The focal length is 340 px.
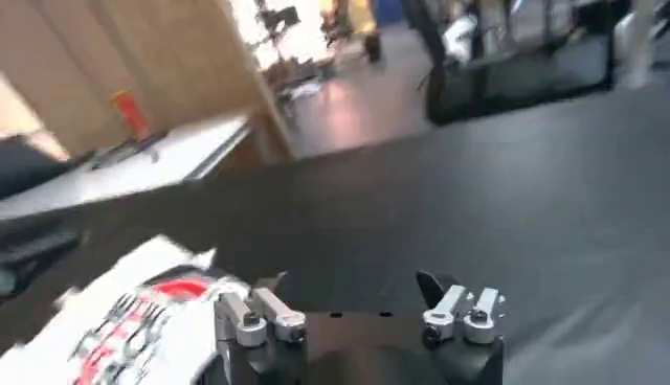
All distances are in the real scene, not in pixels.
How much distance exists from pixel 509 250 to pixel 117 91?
5.779 ft

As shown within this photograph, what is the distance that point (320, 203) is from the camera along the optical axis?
0.55m

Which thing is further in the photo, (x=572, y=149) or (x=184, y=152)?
(x=184, y=152)

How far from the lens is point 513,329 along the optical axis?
0.894 ft

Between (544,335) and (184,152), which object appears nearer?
(544,335)

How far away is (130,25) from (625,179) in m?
1.69

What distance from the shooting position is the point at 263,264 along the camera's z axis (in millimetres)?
458

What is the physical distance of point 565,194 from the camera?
39.0 centimetres

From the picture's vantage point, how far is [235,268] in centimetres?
46.8

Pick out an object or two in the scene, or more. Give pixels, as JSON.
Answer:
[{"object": "shirt", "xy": [126, 325]}]

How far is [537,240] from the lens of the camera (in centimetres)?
34.5

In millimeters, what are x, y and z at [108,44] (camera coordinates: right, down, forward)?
(-974, -650, 1434)

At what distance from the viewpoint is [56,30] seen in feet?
4.68

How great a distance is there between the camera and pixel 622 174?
0.39 metres

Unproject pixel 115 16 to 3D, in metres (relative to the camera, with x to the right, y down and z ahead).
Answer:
(-0.902, -0.736, 1.371)

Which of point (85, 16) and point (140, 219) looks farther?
point (85, 16)

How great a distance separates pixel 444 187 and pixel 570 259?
0.19m

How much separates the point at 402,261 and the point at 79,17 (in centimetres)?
172.5
